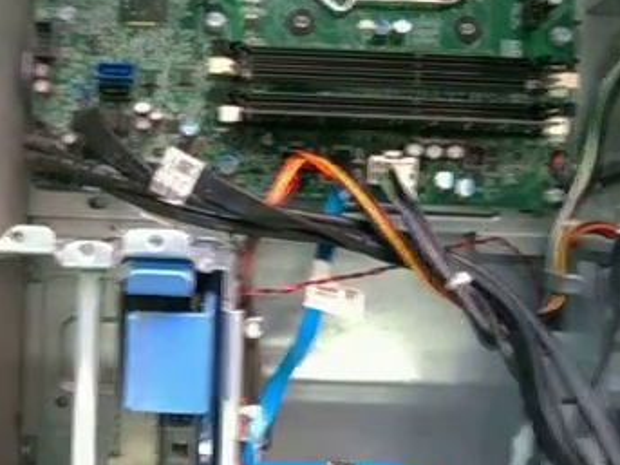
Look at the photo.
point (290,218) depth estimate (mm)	262
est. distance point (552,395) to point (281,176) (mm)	128
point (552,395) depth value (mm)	242
